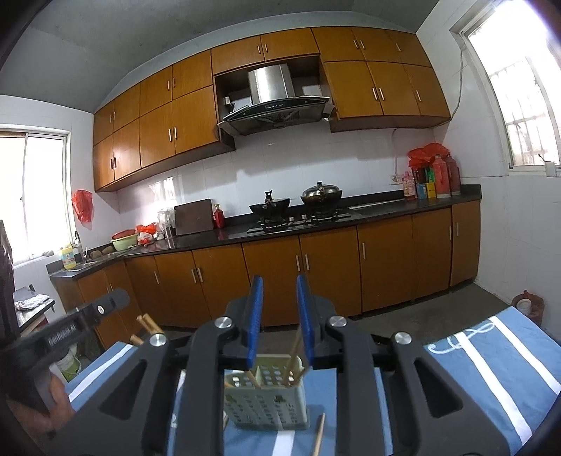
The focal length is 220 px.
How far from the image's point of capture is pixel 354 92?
1.350 meters

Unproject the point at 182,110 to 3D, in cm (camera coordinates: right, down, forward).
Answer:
(-81.8, -99.1, 148.2)

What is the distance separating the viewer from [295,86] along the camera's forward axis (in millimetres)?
1726

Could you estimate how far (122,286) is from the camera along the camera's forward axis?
1.449m

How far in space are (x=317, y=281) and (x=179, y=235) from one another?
54.51 inches

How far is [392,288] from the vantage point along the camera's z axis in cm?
136.8

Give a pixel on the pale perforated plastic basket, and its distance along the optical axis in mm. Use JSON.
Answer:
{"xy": [267, 403], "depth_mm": 222}

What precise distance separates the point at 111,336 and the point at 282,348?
53.65 inches

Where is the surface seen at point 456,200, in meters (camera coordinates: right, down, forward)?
(1.366, -0.218, 1.241)

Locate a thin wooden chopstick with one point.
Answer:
[319,435]

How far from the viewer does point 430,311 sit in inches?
48.48

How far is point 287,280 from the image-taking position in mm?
1420

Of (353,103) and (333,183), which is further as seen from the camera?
(333,183)

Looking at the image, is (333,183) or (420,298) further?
(333,183)

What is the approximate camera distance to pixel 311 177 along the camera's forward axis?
1.851 m

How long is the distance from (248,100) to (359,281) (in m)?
1.841

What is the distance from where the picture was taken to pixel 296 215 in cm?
165.1

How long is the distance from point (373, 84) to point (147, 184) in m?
2.419

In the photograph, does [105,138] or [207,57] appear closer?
[207,57]
